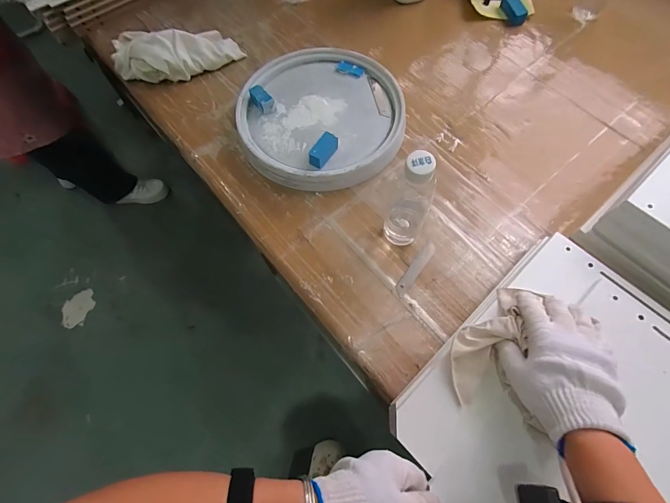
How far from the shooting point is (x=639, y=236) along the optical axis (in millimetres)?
466

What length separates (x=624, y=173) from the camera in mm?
581

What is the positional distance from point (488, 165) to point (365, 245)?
266mm

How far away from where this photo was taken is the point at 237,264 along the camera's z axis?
131.7 centimetres

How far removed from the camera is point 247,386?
1.30 m

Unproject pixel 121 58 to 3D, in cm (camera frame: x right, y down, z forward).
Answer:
(-41.5, -37.4, 65.4)

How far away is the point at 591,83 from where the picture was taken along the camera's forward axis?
67.0 centimetres

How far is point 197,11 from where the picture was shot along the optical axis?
78.3cm

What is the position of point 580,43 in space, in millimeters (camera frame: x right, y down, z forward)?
(537, -455, 736)

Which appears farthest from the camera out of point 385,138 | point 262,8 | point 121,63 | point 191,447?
point 191,447

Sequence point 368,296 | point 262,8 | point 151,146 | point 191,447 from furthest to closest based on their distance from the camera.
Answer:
point 151,146 → point 191,447 → point 262,8 → point 368,296

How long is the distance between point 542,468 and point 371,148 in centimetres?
48.6

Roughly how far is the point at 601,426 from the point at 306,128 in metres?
0.55

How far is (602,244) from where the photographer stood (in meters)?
0.50

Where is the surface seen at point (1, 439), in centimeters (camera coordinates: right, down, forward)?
(-115.2, 64.9, 116.5)

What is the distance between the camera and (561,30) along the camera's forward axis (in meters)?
0.74

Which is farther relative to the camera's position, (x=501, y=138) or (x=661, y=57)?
(x=661, y=57)

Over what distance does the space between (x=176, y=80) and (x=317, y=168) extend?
37.0 centimetres

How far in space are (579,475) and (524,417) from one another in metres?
0.09

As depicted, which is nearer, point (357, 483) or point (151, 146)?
point (357, 483)

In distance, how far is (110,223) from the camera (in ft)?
4.72

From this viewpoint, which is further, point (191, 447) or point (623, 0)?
point (191, 447)

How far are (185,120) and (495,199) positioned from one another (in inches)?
22.84
